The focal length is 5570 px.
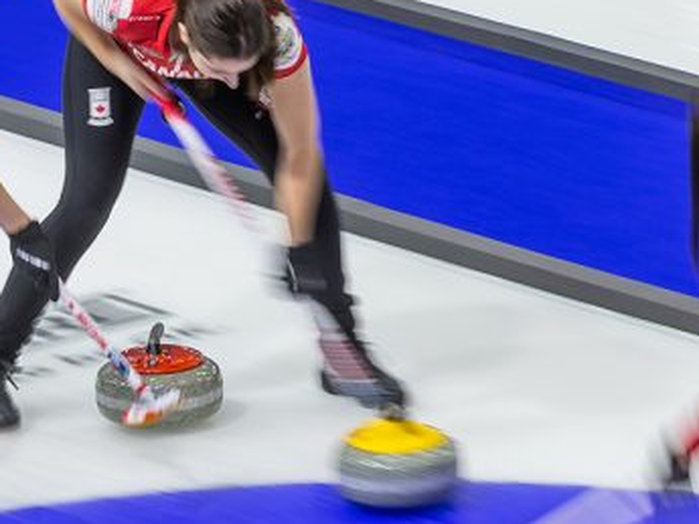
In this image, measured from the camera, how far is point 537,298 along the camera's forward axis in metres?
14.3

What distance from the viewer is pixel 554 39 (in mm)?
15925

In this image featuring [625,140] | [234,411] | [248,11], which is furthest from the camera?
[625,140]

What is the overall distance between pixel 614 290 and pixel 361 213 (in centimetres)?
122

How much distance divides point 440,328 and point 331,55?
2.53 metres

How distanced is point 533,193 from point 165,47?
3497 mm

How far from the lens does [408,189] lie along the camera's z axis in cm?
1526

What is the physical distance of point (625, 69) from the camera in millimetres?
15511

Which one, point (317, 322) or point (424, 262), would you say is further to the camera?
point (424, 262)

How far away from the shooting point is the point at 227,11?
424 inches

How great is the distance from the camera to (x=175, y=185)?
15.7 metres

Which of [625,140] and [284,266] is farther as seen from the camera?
[625,140]

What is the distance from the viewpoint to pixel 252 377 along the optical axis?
13.2 meters

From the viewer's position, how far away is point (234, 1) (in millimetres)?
10791

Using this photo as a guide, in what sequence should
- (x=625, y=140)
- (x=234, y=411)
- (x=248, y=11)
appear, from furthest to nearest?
1. (x=625, y=140)
2. (x=234, y=411)
3. (x=248, y=11)

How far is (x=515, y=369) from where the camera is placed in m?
13.4

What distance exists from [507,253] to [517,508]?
9.16ft

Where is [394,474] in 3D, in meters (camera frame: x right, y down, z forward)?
(0.09, 0.44, 11.47)

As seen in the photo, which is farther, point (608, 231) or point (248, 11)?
point (608, 231)

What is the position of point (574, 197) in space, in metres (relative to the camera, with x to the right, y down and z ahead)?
(0.60, -0.17, 14.85)

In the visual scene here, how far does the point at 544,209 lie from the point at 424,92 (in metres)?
1.19

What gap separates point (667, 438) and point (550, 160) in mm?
5162

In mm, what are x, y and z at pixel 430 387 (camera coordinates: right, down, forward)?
(191, 297, 13156)
